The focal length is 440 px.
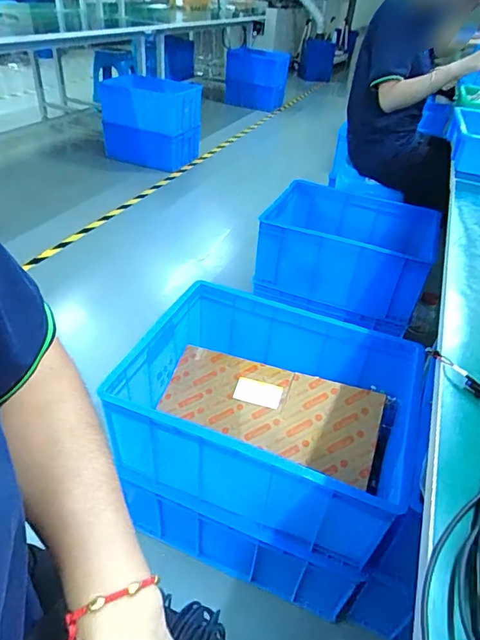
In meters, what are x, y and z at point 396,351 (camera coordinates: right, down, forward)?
(0.330, 0.067, 0.928)

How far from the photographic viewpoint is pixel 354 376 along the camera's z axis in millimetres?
985

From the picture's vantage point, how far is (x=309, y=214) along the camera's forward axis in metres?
1.736

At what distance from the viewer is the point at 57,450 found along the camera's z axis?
1.003 feet

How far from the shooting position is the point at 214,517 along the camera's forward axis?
0.836m

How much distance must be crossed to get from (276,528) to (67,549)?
0.597 m

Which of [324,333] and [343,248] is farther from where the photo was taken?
[343,248]

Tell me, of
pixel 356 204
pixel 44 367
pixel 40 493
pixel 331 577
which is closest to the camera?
pixel 40 493

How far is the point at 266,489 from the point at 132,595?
1.679ft

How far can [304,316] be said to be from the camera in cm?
98.4

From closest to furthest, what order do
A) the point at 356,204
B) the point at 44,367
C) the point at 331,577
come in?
the point at 44,367
the point at 331,577
the point at 356,204

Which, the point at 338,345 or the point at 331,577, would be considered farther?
the point at 338,345

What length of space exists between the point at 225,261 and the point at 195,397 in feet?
4.126

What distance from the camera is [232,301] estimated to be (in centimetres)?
102.4

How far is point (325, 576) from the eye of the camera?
2.616ft

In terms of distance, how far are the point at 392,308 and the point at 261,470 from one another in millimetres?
837

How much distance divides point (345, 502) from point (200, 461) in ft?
0.859

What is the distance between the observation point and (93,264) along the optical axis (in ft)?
7.344

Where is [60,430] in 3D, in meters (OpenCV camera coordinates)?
(-0.128, 0.079, 0.313)

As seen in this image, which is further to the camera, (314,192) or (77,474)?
(314,192)

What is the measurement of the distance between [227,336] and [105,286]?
136.8 cm

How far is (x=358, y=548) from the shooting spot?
2.410ft

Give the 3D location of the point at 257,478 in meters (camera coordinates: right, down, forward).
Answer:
(0.030, 0.268, 0.742)
